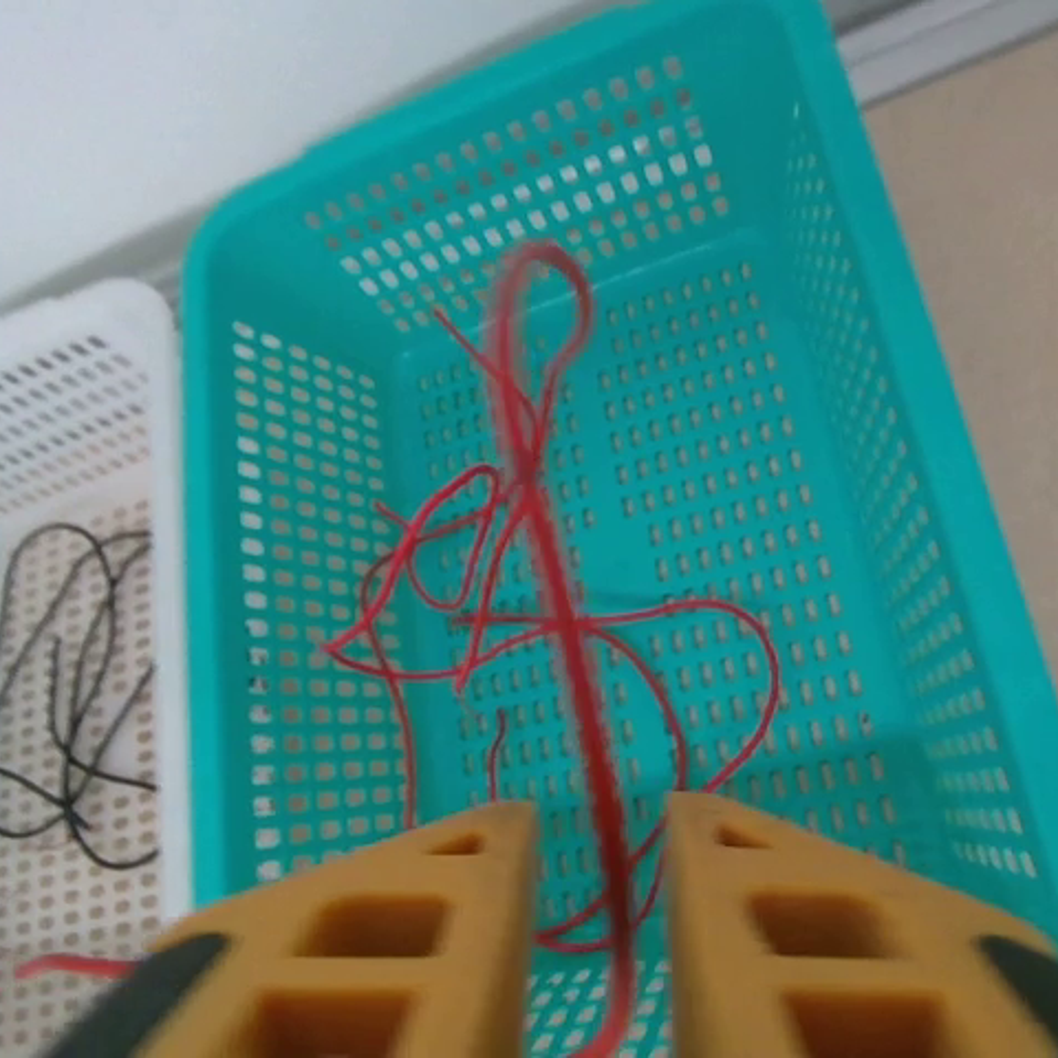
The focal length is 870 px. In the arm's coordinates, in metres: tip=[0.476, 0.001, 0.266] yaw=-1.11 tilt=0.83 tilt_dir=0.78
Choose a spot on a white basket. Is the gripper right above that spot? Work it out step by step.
White basket: pixel (31, 428)
Where the gripper would land: (824, 809)
Gap right in the image ~ -0.362 m
Gap up in the image ~ 0.177 m
Image right, in the arm's axes = (cos(yaw), sin(yaw)) = (cos(-1.11), sin(-1.11)) = (0.445, -0.896)
Image up, in the arm's axes = (-sin(yaw), cos(yaw)) = (0.896, 0.445)
Move = gap right * image right + gap up * image up = -0.362 * (0.445, -0.896) + 0.177 * (0.896, 0.445) = (-0.002, 0.403) m
Goal = tip + move = (0.476, 0.001) + (-0.002, 0.403) = (0.474, 0.404) m
Length of the move = sqrt((-0.002)**2 + 0.403**2) = 0.403 m
Lined up (within 0.02 m)? 0.403 >= 0.02, so no
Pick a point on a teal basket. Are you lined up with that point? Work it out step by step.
Teal basket: pixel (761, 450)
Where the gripper would land: (824, 809)
Gap right in the image ~ -0.015 m
Gap up in the image ~ 0.139 m
Image right, in the arm's axes = (cos(yaw), sin(yaw)) = (cos(-1.11), sin(-1.11)) = (0.445, -0.896)
Image up, in the arm's axes = (-sin(yaw), cos(yaw)) = (0.896, 0.445)
Move = gap right * image right + gap up * image up = -0.015 * (0.445, -0.896) + 0.139 * (0.896, 0.445) = (0.118, 0.075) m
Goal = tip + move = (0.476, 0.001) + (0.118, 0.075) = (0.594, 0.076) m
Length of the move = sqrt(0.118**2 + 0.075**2) = 0.140 m
Lined up (within 0.02 m)? 0.140 >= 0.02, so no
